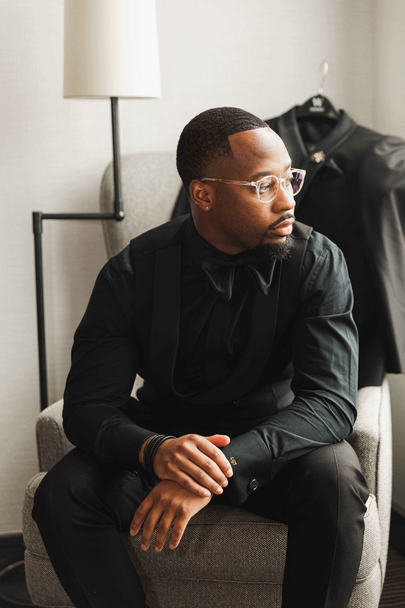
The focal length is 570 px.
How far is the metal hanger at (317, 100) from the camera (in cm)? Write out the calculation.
Edges: (326, 62), (326, 117)
True span ≈ 17.5 cm
Apparent span = 117 - 62 = 55 px
Depth = focal length * true span / apparent span = 570 * 17.5 / 55 = 181.4 cm
